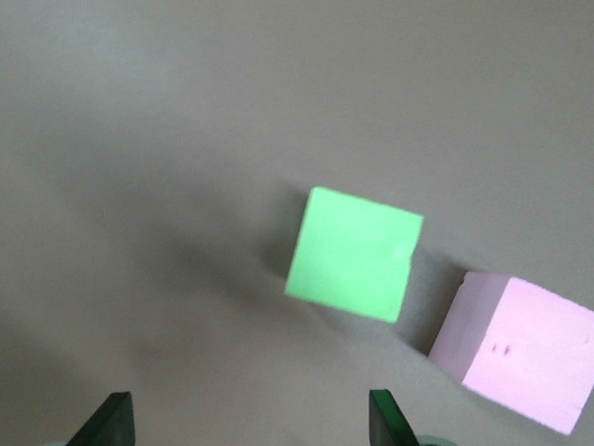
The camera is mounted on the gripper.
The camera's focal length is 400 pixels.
Left or right of the gripper: the green block at x=357, y=242?
A) left
B) right
B) right

gripper-frame offset to the pink block at x=526, y=347?
A) right by 13.7 centimeters / up by 0.6 centimeters / forward by 3.8 centimeters
B) left by 13.7 centimeters / up by 0.6 centimeters / forward by 3.8 centimeters
A) right by 13.7 centimeters / up by 0.6 centimeters / forward by 3.8 centimeters

How far does the camera sit from the green block at x=357, y=242?
A) 20.6 centimeters
B) 9.0 centimeters
C) 13.6 centimeters
D) 31.0 centimeters
A) 20.6 centimeters

What's the image-vertical offset of the green block at x=357, y=242 from the gripper's line in the wrist camera?
A) up by 5.8 centimeters
B) down by 5.8 centimeters
A) up by 5.8 centimeters

